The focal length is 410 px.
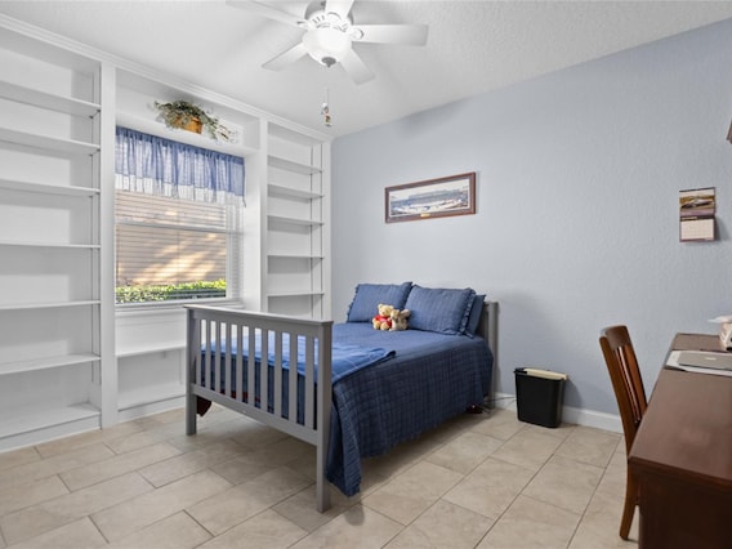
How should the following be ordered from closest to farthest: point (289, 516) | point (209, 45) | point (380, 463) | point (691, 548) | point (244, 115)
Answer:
point (691, 548)
point (289, 516)
point (380, 463)
point (209, 45)
point (244, 115)

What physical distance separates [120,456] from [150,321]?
3.86 feet

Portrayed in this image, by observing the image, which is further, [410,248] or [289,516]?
[410,248]

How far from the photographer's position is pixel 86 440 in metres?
2.58

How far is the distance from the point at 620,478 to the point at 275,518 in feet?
5.62

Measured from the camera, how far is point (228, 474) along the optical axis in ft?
6.98

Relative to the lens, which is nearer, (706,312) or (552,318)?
(706,312)

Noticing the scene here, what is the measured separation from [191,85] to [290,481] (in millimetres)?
2955

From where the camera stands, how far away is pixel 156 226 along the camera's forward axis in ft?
11.1

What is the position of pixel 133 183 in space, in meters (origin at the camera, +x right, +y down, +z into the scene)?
(-1.78, -0.69, 3.14)

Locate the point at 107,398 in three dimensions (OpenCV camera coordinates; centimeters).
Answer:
(-175, 84, 279)

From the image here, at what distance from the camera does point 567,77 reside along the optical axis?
291 cm

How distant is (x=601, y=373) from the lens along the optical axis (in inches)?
109

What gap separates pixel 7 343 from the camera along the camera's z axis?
2.61m

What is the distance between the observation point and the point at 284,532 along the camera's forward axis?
1.66m

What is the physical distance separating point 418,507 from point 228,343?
1.32 metres

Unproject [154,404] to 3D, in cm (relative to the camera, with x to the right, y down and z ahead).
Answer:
(-157, 96, 304)

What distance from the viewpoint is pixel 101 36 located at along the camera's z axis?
8.47ft

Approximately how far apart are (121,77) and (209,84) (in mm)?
596

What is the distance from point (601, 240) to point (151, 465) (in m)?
3.09

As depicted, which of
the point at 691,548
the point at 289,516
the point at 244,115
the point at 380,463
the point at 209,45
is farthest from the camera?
the point at 244,115

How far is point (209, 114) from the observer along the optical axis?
357cm

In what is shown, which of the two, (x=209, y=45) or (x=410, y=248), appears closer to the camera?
(x=209, y=45)
